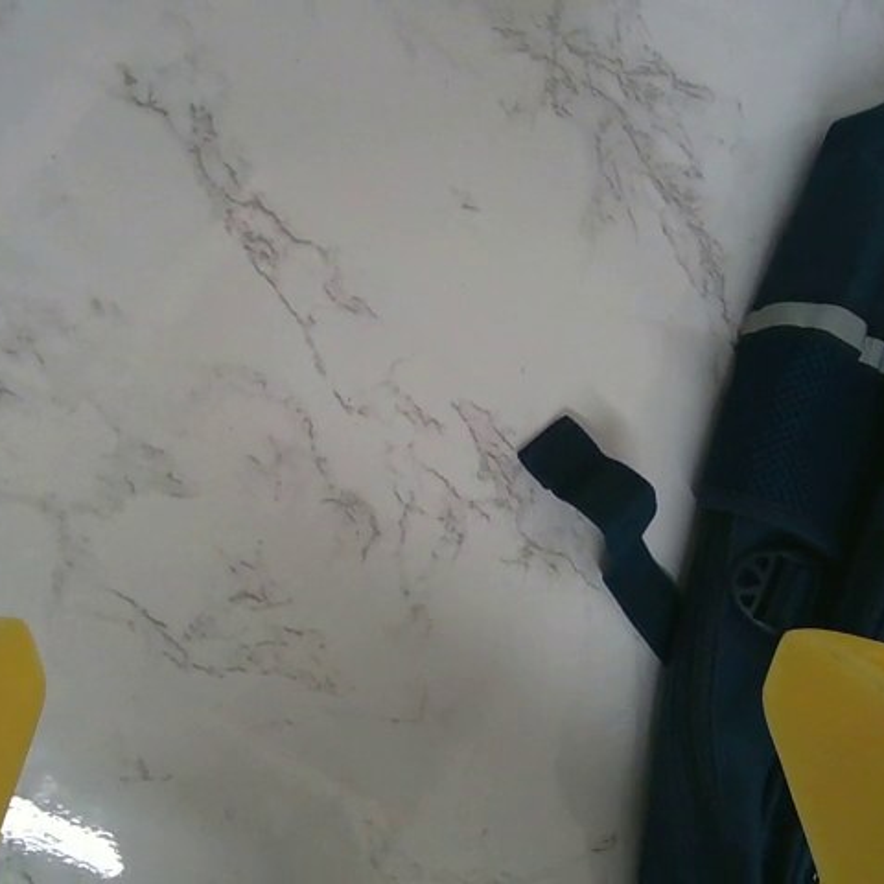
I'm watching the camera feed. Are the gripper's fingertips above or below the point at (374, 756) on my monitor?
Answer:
above
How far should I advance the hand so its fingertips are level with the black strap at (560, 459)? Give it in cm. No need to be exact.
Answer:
16 cm
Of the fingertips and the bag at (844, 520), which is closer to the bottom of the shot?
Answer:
the fingertips
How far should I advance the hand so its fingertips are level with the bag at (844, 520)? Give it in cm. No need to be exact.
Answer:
15 cm
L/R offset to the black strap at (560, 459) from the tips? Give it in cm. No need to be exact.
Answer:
right 6 cm
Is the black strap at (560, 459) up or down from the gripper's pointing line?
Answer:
down
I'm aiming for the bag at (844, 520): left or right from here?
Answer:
right
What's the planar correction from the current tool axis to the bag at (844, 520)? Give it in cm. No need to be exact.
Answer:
right 16 cm and down 8 cm
